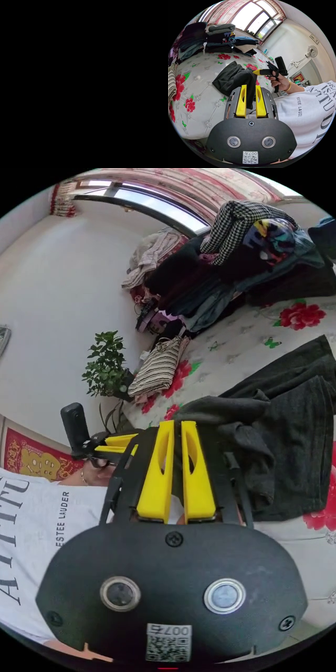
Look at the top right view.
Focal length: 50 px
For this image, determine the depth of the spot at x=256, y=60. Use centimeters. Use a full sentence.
The spot at x=256, y=60 sits 92.5 cm from the camera.
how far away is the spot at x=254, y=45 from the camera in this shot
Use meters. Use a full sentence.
Along the camera's viewing axis, the spot at x=254, y=45 is 0.699 m out.
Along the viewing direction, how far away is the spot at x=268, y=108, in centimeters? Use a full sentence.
From where the picture was taken, the spot at x=268, y=108 is about 7.0 cm away.
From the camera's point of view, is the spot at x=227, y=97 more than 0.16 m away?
yes
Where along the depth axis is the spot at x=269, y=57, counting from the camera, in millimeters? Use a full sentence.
The depth of the spot at x=269, y=57 is 2090 mm.
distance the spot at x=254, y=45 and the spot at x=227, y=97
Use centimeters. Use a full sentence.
The distance from the spot at x=254, y=45 to the spot at x=227, y=97 is 90.2 cm.
